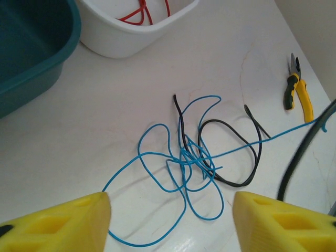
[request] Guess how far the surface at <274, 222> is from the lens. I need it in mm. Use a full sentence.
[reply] The range from the camera to the surface at <274, 222> is 64 mm.
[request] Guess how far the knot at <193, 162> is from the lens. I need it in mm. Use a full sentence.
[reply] The range from the camera to the knot at <193, 162> is 237 mm.
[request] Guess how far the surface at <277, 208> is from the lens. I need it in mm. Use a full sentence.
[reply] The range from the camera to the surface at <277, 208> is 72 mm.
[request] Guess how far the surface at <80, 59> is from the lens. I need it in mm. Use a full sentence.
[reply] The range from the camera to the surface at <80, 59> is 211 mm.
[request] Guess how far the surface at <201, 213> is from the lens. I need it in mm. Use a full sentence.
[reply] The range from the camera to the surface at <201, 213> is 225 mm.
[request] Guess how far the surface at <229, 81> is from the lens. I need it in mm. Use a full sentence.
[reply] The range from the camera to the surface at <229, 81> is 322 mm.
